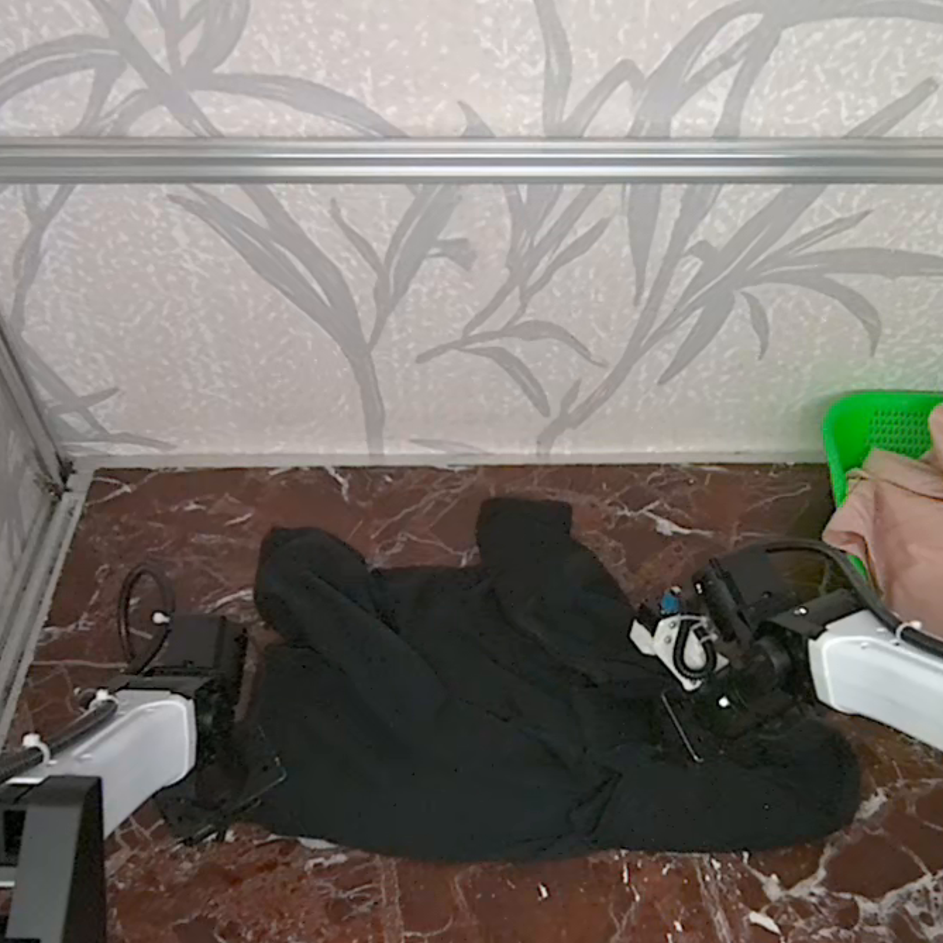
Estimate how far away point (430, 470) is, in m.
1.24
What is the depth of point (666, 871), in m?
0.92
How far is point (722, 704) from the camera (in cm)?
84.1
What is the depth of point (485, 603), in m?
1.08
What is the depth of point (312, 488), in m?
1.22
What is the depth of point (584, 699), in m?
1.00
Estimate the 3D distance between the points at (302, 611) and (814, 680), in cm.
53.9
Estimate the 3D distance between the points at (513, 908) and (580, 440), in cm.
58.4
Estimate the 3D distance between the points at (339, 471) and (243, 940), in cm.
55.9
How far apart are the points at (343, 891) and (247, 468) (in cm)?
54.7
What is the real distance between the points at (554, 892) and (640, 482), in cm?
51.3
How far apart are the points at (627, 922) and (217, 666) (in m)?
0.41
